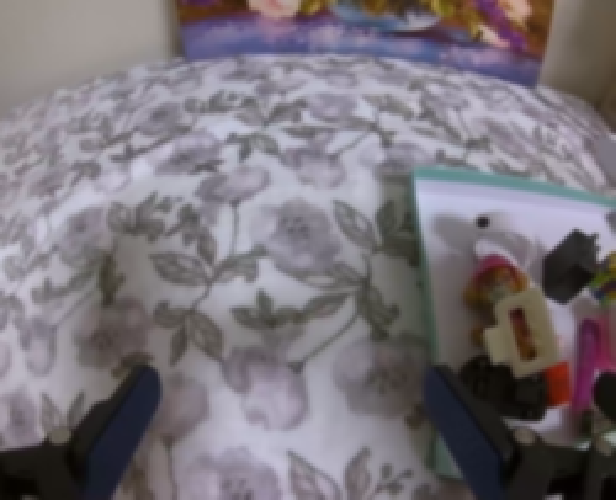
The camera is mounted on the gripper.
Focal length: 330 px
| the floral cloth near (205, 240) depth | 26.1 centimeters. |
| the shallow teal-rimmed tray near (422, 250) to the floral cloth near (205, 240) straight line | 16.9 centimeters. |
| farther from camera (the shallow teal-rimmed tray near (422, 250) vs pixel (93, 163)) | Pixel (93, 163). |
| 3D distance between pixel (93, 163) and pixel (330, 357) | 34.7 centimeters. |
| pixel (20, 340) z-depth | 20.7 centimeters. |
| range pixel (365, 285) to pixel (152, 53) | 55.8 centimeters. |
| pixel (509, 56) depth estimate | 39.4 centimeters. |
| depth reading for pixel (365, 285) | 23.8 centimeters. |
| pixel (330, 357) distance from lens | 21.0 centimeters. |
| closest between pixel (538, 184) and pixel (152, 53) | Pixel (538, 184). |
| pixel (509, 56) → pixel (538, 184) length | 30.6 centimeters. |
